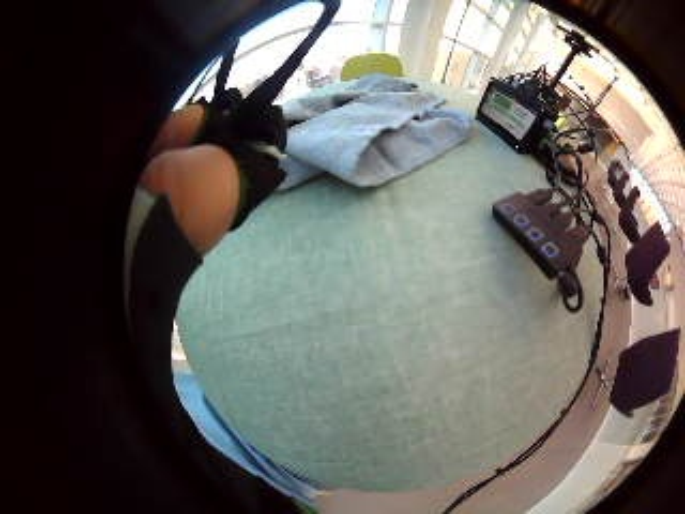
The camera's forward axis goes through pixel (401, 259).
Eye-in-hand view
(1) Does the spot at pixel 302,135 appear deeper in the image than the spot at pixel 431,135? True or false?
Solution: false
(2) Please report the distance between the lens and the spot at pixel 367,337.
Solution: 4.6 in
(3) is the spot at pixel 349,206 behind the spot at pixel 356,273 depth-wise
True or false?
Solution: true
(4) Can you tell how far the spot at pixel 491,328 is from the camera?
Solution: 4.9 in
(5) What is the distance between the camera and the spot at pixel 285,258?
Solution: 5.2 in
